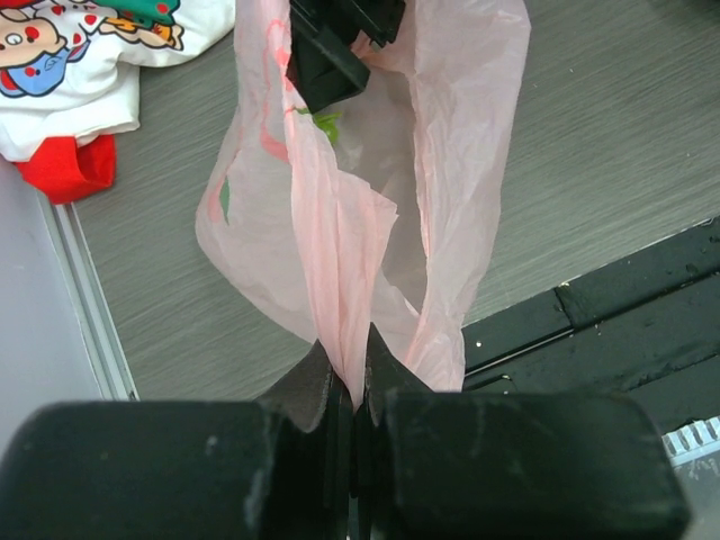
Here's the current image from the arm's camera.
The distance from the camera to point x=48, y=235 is 492 millimetres.
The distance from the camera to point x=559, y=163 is 394 millimetres.
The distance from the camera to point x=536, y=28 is 408 millimetres.
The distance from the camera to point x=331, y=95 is 351 millimetres.
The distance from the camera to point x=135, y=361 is 437 millimetres.
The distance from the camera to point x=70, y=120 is 435 millimetres.
